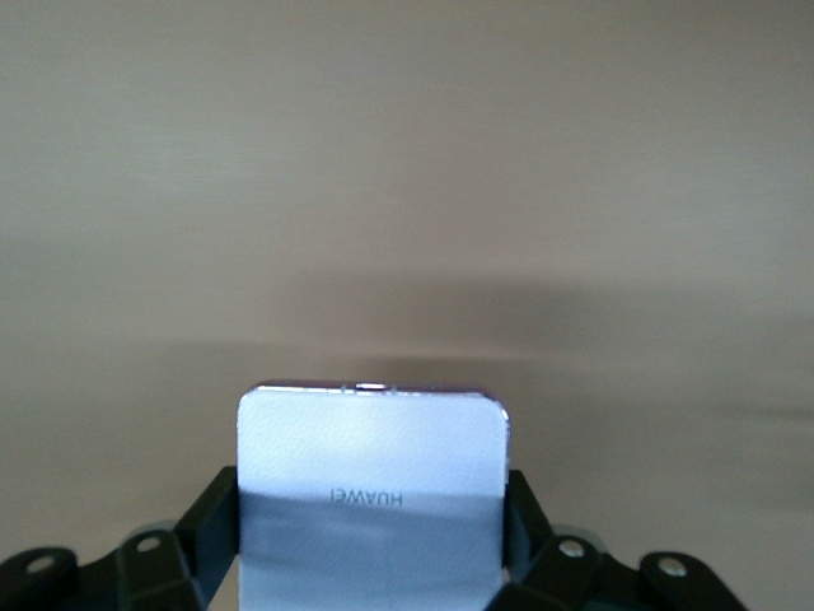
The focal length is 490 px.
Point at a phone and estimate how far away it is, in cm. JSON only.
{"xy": [372, 484], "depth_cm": 13.6}
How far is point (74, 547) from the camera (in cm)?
23.4
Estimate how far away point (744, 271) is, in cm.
23.2
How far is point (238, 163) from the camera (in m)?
0.216
